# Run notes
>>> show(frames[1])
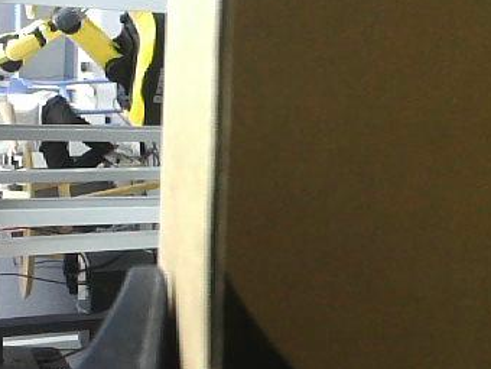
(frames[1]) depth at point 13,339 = 75.3 inches
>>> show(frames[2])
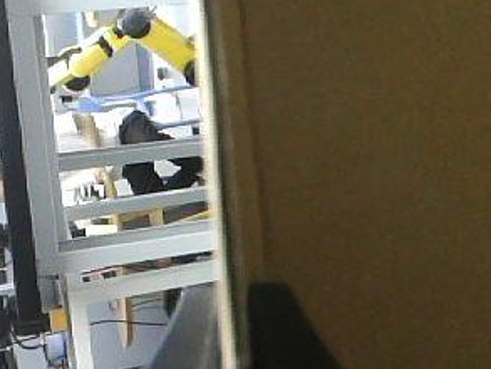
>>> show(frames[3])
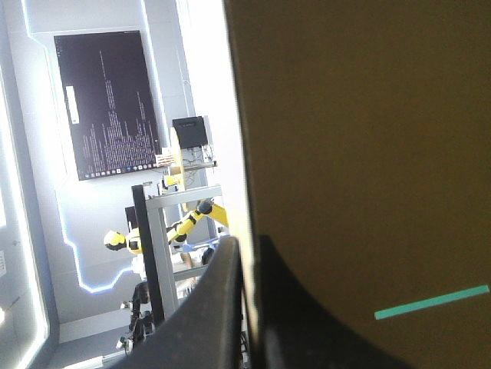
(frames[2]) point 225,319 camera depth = 4.1 inches
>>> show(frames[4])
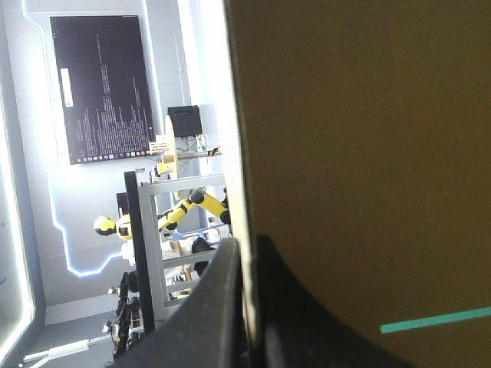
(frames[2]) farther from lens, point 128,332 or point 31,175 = point 128,332
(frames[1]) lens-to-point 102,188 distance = 130.7 inches
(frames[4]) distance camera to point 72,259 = 216.0 inches
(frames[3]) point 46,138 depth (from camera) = 204.1 inches
